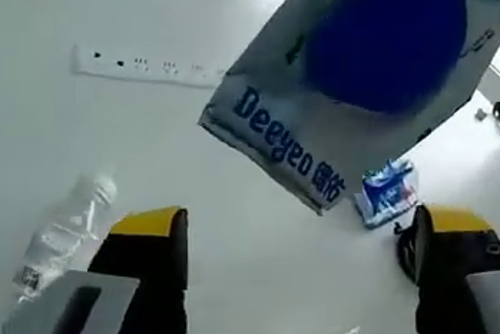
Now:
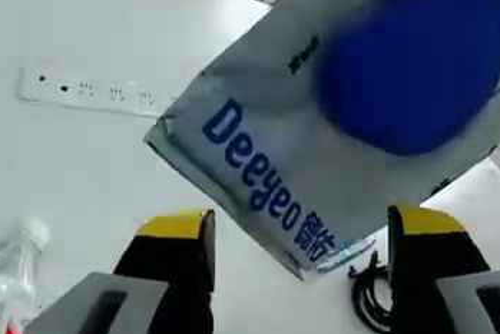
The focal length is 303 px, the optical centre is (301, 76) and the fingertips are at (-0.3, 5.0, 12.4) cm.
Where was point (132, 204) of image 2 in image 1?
[188, 162]
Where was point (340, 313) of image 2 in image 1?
[387, 265]
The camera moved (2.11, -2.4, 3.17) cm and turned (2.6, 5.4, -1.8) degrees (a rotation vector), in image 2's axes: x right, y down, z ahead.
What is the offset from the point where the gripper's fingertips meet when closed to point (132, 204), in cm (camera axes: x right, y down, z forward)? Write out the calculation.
Same point in image 1: (188, 162)
Lens distortion: too large to triangulate
Estimated depth ≈ 24.1 cm
Right of the camera ≈ -16.4 cm
Down from the camera ≈ 12.3 cm
From the fingertips = (right, down, depth) - fingertips = (-16.4, 12.3, 24.1) - (-0.3, 5.0, 12.4) = (-16.1, 7.3, 11.7) cm
Would the fingertips close on that exact spot? no
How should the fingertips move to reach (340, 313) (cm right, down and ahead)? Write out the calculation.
Same point in image 1: (387, 265)
Lens distortion: too large to triangulate
Estimated depth ≈ 26.5 cm
Right of the camera ≈ 4.4 cm
Down from the camera ≈ 26.9 cm
From the fingertips = (right, down, depth) - fingertips = (4.4, 26.9, 26.5) - (-0.3, 5.0, 12.4) = (4.7, 21.9, 14.1) cm
Would the fingertips close on that exact spot? no
